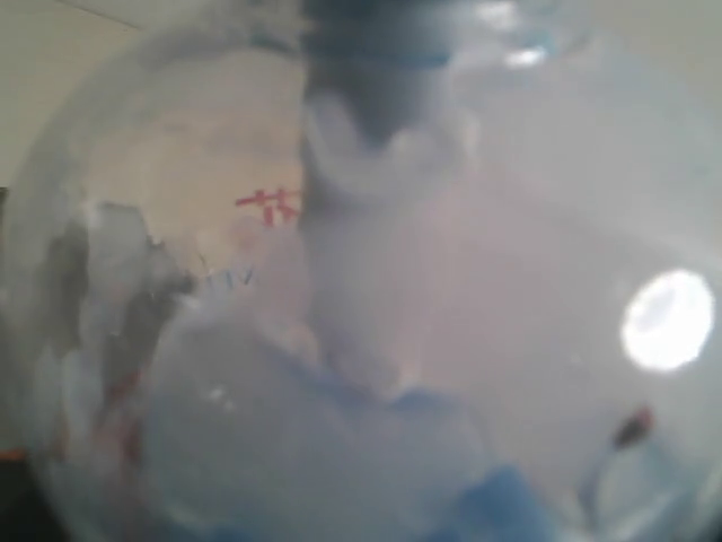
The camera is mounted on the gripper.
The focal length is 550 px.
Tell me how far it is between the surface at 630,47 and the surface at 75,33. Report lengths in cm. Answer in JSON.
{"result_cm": 41.4}
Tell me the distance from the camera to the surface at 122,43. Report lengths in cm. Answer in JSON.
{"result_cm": 44.4}
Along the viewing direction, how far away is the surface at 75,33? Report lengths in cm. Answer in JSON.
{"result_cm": 43.6}
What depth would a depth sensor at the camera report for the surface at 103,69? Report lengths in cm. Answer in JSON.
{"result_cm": 36.6}
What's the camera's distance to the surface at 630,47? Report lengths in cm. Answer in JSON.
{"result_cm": 39.4}
